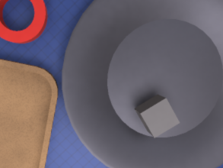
[request] Would you say the cube @ [157, 115] lies more than 40 cm from where the camera is? Yes or no?
[reply] no
[request] how far away is the cube @ [157, 115] from the plate @ [175, 58]
(in centimeters)
[reply] approx. 6.2 cm
[request] Estimate the distance from the camera to the plate @ [175, 58]. (in centimeters)
[reply] approx. 28.9 cm
[request] Tell me the distance from the viewpoint to the surface at [8, 154]. (in centimeters)
[reply] approx. 27.6 cm
[request] Estimate depth: the surface at [100, 141]. (in centimeters)
[reply] approx. 27.6 cm
